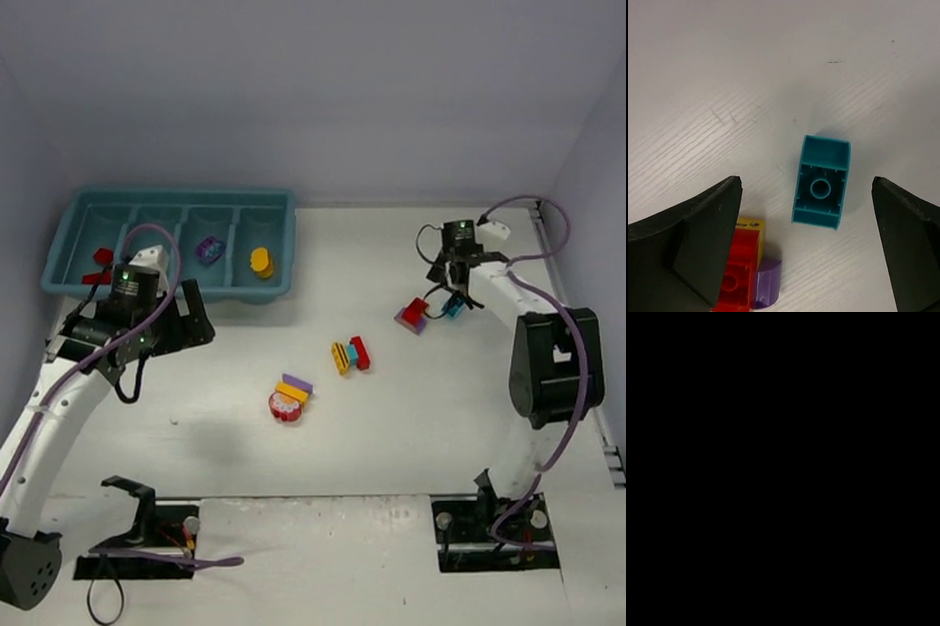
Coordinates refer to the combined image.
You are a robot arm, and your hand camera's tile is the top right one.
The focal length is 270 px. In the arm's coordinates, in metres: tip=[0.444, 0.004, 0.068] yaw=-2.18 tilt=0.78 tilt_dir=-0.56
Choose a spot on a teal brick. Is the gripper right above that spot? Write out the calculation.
Teal brick: pixel (822, 189)
Spot straight below the gripper: (808, 173)
Gap right in the picture ≈ 0.009 m
Gap up in the picture ≈ -0.010 m
Picture right, in the arm's axes = (cos(yaw), sin(yaw)) = (cos(-2.18), sin(-2.18)) = (-0.572, -0.820)
Picture up, in the arm's axes = (-sin(yaw), cos(yaw)) = (0.820, -0.572)
Move = gap right × picture right + gap up × picture up = 0.009 × (-0.572, -0.820) + (-0.010) × (0.820, -0.572) = (-0.013, -0.002) m
Goal = tip + move = (0.444, 0.004) + (-0.013, -0.002) = (0.431, 0.002) m
Length of the move = √((-0.013)² + (-0.002)²) = 0.013 m
Lined up (within 0.02 m)? 0.013 < 0.02, so yes
